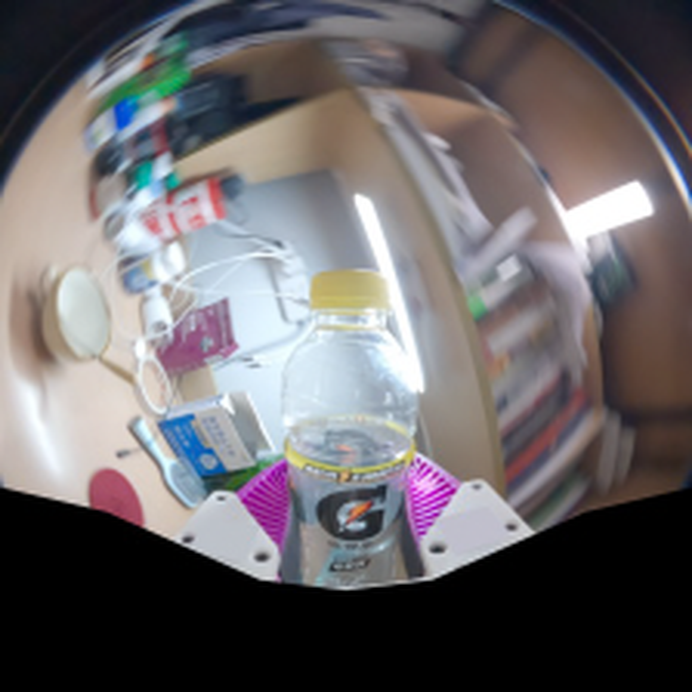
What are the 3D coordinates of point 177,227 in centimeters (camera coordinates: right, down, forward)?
(-33.6, -23.2, 41.6)

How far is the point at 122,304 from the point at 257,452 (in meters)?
0.338

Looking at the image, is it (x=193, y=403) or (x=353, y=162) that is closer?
(x=193, y=403)

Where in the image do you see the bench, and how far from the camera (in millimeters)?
(295, 233), 575 millimeters

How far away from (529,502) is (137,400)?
0.661 metres

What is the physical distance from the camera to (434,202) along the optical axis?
0.983 ft

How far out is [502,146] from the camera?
15.74 inches

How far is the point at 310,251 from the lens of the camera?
0.584 m

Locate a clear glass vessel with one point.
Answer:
(347, 390)

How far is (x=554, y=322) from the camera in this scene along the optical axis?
37.7 cm

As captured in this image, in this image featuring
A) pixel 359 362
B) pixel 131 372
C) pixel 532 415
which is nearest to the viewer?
pixel 359 362

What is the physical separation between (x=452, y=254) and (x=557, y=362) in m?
0.301

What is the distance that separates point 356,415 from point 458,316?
271 mm

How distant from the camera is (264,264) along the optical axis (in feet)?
1.922

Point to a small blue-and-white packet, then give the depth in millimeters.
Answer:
(205,440), 362 millimeters

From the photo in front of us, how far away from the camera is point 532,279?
382 millimetres

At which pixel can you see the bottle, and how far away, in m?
[344, 434], 0.088 m

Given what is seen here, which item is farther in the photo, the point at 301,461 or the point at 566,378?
the point at 566,378

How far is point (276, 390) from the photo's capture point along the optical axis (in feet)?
1.985

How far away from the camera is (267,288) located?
0.592m

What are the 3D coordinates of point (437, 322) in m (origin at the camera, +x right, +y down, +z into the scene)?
(0.128, -0.031, 0.373)
